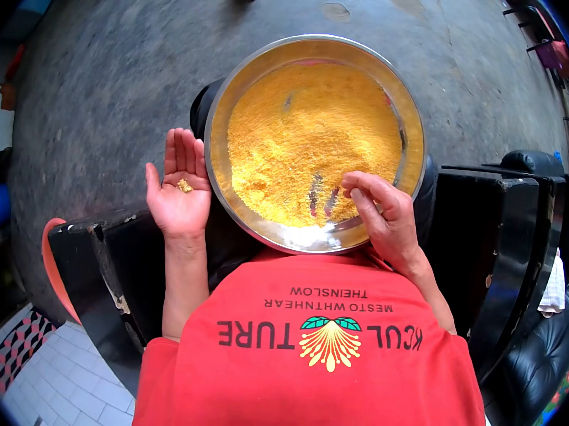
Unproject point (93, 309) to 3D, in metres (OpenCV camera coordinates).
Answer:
(-1.629, 0.819, 1.190)

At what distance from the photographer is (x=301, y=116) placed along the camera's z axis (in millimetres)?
269

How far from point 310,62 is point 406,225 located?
235 mm

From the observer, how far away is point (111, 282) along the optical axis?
0.749ft

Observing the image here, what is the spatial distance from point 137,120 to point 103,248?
73.3cm

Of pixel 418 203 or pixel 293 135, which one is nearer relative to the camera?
pixel 293 135

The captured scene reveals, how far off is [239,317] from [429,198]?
1.257 feet

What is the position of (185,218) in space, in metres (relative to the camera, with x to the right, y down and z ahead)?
(-0.121, 0.007, 0.250)

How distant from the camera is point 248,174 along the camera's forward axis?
28.2cm

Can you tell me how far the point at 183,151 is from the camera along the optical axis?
243mm

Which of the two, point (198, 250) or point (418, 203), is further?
point (418, 203)

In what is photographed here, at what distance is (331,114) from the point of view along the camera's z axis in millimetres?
265

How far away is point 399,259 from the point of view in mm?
219

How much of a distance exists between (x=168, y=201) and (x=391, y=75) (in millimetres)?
334

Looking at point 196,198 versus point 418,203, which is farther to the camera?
point 418,203

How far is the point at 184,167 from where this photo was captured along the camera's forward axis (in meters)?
0.26

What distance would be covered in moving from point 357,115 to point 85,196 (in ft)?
4.13

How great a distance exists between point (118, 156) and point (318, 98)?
90.5 cm

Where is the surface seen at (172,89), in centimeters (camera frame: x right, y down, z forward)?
(-44.8, -49.9, 69.4)

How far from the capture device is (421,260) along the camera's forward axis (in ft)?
0.74

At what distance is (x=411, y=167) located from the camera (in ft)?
0.89
